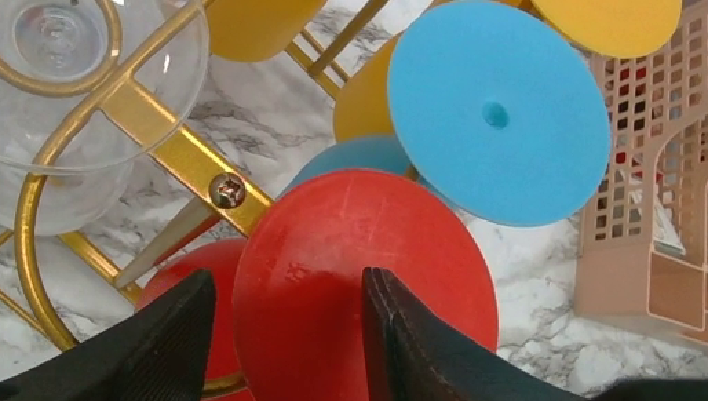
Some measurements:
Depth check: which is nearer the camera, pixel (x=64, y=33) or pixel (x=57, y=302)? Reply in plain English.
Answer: Pixel (x=64, y=33) is nearer.
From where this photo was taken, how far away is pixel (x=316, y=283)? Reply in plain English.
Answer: I'd estimate 14.6 cm.
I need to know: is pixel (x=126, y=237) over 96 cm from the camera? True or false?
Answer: False
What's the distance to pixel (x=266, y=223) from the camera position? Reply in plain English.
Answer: It's roughly 14.4 cm from the lens.
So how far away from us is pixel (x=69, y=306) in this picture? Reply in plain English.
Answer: It's about 42.3 cm away.
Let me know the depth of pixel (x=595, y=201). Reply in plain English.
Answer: Roughly 67.1 cm from the viewpoint.
